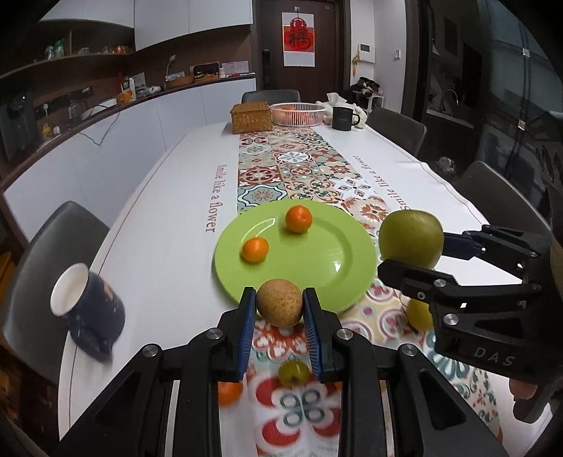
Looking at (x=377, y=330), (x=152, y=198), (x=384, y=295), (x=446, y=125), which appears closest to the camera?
(x=377, y=330)

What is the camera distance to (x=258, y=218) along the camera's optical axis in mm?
338

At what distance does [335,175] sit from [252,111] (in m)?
0.467

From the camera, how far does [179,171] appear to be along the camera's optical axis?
539mm

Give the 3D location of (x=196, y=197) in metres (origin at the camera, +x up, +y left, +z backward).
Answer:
(0.087, 0.175, -0.429)

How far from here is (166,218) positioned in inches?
15.11

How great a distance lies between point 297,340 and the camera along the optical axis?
0.214 m

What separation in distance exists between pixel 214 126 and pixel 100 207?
2.350 ft

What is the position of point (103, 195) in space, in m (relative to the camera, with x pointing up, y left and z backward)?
(0.225, 0.913, -0.840)

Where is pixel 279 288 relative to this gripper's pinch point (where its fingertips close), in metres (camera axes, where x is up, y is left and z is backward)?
(0.009, 0.000, 0.020)

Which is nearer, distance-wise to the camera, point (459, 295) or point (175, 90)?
point (459, 295)

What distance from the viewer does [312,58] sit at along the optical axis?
1.643 metres

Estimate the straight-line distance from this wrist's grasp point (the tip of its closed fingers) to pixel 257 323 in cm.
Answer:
11.9

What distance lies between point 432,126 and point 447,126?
27.1cm

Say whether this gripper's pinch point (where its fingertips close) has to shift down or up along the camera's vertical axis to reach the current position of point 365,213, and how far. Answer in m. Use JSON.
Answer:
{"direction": "up", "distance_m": 0.081}

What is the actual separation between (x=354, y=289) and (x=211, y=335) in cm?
19.7

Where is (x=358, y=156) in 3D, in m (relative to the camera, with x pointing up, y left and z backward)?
(0.239, -0.231, -0.568)

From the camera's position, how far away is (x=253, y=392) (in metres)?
0.172

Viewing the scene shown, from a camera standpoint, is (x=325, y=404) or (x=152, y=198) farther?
(x=152, y=198)

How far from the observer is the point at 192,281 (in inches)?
10.80

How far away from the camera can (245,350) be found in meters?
0.078

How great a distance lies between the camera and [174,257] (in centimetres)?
30.8

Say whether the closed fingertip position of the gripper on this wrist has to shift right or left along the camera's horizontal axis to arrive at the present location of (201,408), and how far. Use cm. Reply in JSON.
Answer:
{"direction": "left", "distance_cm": 2.1}

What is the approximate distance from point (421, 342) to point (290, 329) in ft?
0.522

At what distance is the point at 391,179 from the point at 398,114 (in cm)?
48.7

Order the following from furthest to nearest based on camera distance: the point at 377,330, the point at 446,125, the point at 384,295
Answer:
the point at 446,125
the point at 384,295
the point at 377,330

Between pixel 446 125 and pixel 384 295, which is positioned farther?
pixel 446 125
